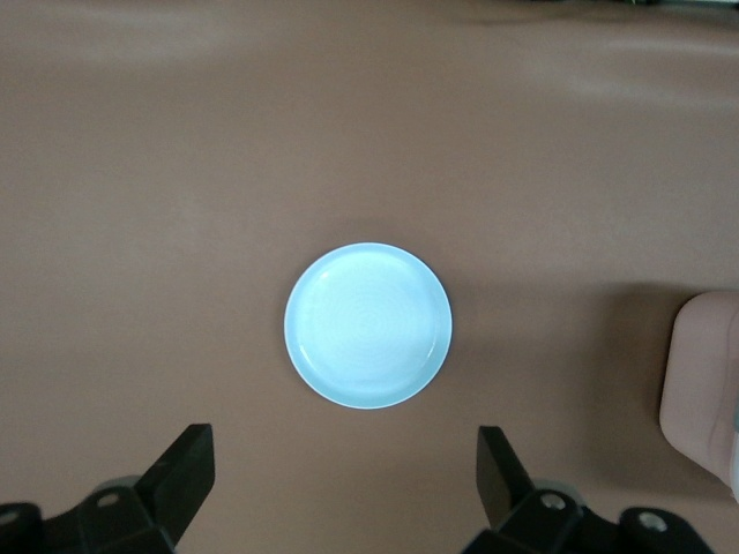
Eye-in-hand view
Q1. How distant is the point at 440,135 from the blue plate at pixel 366,323?
A: 38.3 centimetres B: 23.1 centimetres C: 105.5 centimetres D: 63.6 centimetres
A1. B

Q2. What depth would a depth sensor at the camera report for the blue plate at pixel 366,323?
A: 51.0 centimetres B: 111.0 centimetres C: 241.5 centimetres D: 525.4 centimetres
A2. A

Q3. What distance is the point at 718,163 from the camera at?
A: 112.9 centimetres B: 53.4 centimetres C: 238.8 centimetres
A3. B

Q4. Depth to the point at 271,95, please.
A: 29.7 centimetres B: 17.8 centimetres C: 49.7 centimetres
A4. C

Q5. Could you estimate how far the point at 131,294 is from the camera?
A: 49.6 centimetres B: 74.6 centimetres
A5. A

Q6. Need depth of the point at 694,102 from the camera.
A: 103.8 centimetres B: 204.0 centimetres C: 26.9 centimetres D: 52.8 centimetres
A6. D

Q7. Compute the norm of the vector from the point at 718,163 to the point at 271,95.
A: 53.4 centimetres B: 113.0 centimetres C: 25.2 centimetres D: 11.9 centimetres
A7. A

